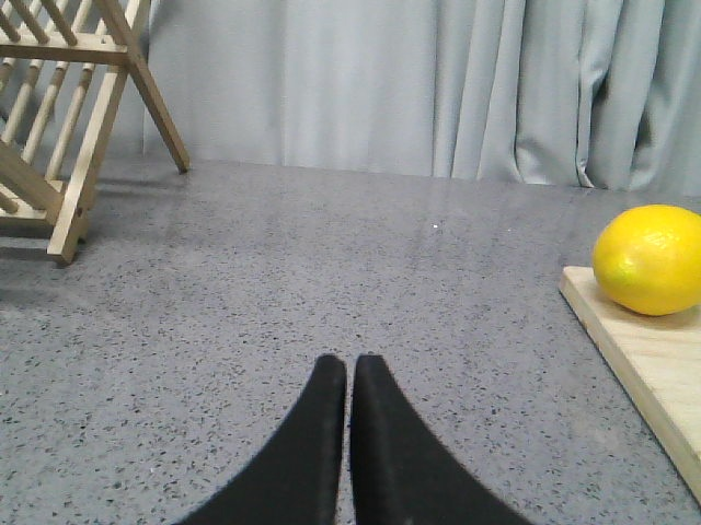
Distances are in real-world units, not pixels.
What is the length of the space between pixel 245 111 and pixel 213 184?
0.131 meters

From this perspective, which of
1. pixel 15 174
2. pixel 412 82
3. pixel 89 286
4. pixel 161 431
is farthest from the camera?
pixel 412 82

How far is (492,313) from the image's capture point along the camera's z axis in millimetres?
358

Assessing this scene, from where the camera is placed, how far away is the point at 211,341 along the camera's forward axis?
0.995ft

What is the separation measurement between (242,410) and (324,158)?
1.607 feet

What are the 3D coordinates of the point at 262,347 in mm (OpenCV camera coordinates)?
(-49, 60, 301)

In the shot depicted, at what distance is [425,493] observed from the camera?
6.4cm

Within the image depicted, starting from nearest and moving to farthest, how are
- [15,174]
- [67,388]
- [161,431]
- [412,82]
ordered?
[161,431], [67,388], [15,174], [412,82]

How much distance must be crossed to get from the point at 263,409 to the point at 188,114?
511mm

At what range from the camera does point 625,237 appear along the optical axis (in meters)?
0.311

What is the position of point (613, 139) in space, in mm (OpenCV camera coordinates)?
(324, -125, 672)

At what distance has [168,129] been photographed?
0.555 meters

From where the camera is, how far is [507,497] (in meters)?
0.214

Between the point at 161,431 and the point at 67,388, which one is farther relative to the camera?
the point at 67,388

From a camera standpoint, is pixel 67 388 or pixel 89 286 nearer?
pixel 67 388

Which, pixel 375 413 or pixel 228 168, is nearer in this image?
pixel 375 413

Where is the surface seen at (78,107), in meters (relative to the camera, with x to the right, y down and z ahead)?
(-0.223, -0.108, 0.445)

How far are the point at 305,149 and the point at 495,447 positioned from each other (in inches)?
20.56

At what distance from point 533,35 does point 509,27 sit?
40 millimetres

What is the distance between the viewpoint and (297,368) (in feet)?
0.936

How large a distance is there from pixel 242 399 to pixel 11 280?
20.1 cm

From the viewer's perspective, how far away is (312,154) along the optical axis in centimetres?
70.3

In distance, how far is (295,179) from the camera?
635 mm
